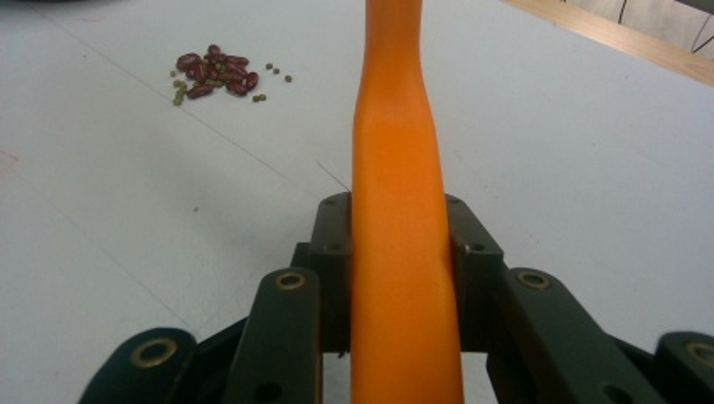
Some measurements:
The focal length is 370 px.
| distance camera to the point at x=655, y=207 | 9 in. |
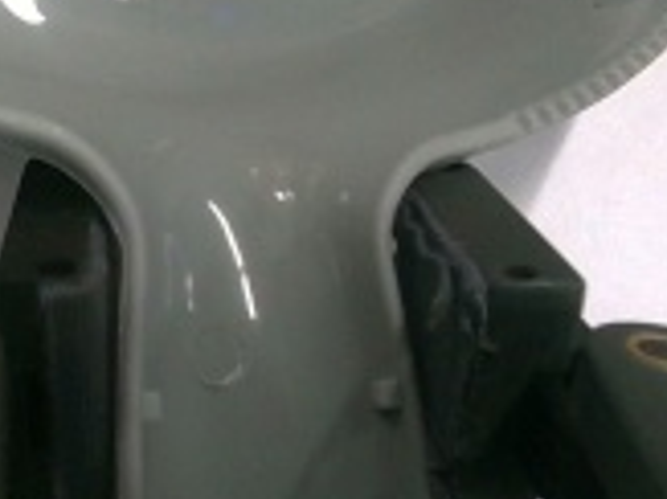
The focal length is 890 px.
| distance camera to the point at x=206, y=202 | 3 in. |
